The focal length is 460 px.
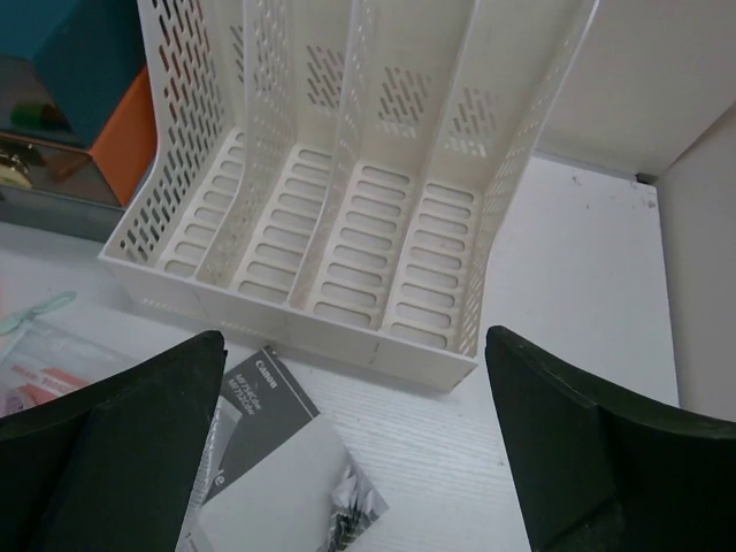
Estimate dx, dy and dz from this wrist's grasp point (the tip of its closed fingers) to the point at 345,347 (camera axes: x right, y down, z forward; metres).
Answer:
(-0.017, 0.041, 0.252)

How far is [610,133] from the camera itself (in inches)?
22.49

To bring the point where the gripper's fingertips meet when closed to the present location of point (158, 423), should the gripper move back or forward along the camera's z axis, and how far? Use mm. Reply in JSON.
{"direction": "back", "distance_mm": 47}

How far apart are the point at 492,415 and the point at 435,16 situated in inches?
14.15

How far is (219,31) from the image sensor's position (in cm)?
44.8

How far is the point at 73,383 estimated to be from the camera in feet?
1.32

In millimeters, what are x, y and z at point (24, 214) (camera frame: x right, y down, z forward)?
(-340, -64, 441)

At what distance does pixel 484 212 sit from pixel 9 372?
49.0 cm

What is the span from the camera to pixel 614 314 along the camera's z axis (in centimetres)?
49.5

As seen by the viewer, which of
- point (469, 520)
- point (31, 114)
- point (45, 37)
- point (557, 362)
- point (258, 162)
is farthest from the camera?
point (258, 162)

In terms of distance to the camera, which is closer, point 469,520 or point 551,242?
point 469,520

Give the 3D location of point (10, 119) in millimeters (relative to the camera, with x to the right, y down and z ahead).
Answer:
(-253, -113, 316)

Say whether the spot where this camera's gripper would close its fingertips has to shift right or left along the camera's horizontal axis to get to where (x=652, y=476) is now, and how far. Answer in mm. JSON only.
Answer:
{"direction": "right", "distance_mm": 44}

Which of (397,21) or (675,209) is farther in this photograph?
(675,209)

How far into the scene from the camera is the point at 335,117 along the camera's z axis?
0.51 metres

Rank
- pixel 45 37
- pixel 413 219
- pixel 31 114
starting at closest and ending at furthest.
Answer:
1. pixel 45 37
2. pixel 31 114
3. pixel 413 219

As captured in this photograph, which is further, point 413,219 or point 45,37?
point 413,219

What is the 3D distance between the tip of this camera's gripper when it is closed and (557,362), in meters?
0.07

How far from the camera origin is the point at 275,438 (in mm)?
394

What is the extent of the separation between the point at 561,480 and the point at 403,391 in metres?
0.35

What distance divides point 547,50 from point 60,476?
433mm

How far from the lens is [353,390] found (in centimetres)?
42.6

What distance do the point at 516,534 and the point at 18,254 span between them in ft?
1.78

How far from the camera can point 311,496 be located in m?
0.38

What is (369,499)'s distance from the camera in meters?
0.34

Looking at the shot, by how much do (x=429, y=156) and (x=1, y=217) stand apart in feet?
1.47

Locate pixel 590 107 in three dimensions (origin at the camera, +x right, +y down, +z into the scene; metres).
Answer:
(0.267, -0.208, 0.547)
